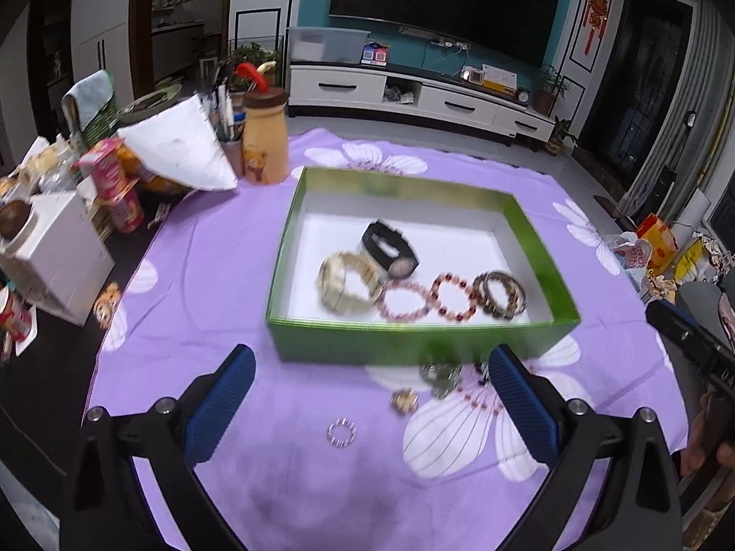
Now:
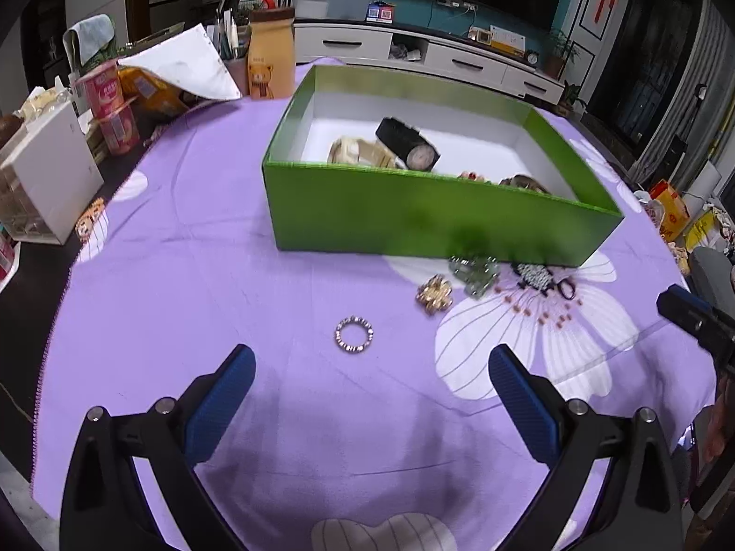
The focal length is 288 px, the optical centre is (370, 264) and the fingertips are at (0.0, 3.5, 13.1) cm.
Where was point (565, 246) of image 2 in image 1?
[527, 342]
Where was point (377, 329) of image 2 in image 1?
[358, 429]
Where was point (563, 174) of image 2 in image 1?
[534, 271]
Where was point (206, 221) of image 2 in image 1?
[218, 329]
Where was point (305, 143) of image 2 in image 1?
[298, 249]
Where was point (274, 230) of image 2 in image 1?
[277, 347]
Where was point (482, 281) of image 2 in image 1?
[445, 387]
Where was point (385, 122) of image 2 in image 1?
[370, 228]
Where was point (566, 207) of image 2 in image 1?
[525, 327]
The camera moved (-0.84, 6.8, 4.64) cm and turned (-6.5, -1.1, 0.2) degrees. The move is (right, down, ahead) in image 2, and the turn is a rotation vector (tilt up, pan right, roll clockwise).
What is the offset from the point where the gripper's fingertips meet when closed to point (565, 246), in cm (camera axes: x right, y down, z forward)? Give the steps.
In image 1: (527, 342)
Lens distortion: too large to triangulate
Estimated depth ≈ 20.0 cm
Right of the camera ≈ 16.2 cm
Down from the camera ≈ -1.4 cm
Offset = (right, down, depth) - fingertips = (16.2, -1.4, 20.0) - (0.0, 3.5, 13.1) = (16.2, -4.9, 6.9) cm
Is that point where the fingertips would close? no
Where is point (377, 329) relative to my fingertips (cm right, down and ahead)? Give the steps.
In image 1: (358, 429)
Lens distortion: too large to triangulate
Estimated depth ≈ 17.0 cm
Right of the camera ≈ 0.4 cm
Down from the camera ≈ 4.0 cm
Offset = (right, down, depth) - fingertips = (0.4, 4.0, 17.0) - (0.0, 3.5, 13.1) = (0.4, 0.5, 3.9) cm
Is that point where the fingertips would close? no
